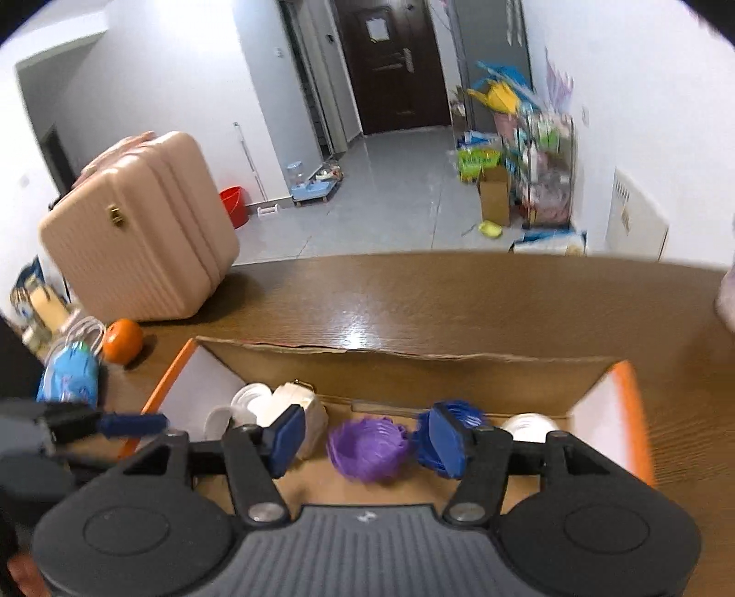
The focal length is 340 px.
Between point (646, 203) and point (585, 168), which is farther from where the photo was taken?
point (585, 168)

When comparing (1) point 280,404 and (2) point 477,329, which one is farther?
(2) point 477,329

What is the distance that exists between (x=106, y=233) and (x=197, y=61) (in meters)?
2.593

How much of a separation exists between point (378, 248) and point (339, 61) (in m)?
3.185

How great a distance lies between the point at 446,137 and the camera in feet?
11.010

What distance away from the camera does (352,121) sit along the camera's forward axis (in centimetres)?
375.1

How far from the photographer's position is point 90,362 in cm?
36.1

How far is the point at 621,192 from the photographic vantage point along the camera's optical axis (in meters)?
0.869

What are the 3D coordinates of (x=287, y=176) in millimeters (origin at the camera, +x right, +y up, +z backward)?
(-661, 1268, -2533)

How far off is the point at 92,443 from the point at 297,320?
30.9 centimetres

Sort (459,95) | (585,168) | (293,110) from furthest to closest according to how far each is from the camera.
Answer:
(459,95) > (293,110) > (585,168)

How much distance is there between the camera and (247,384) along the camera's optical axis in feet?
0.998

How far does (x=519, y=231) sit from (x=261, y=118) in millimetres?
1970

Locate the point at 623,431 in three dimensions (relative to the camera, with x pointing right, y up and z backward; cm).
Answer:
(14.1, -5.6, -14.5)

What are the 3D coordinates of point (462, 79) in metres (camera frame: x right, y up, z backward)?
(0.717, 1.923, -2.008)

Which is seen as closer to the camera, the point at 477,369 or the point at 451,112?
the point at 477,369

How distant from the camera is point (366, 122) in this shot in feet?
12.720

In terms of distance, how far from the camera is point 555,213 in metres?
1.602

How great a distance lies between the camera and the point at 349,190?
8.728ft

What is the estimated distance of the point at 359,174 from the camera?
2.899 metres

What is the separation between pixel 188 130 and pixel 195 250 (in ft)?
8.947

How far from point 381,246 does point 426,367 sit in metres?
1.766

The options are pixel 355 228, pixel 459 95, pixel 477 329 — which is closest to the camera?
pixel 477 329
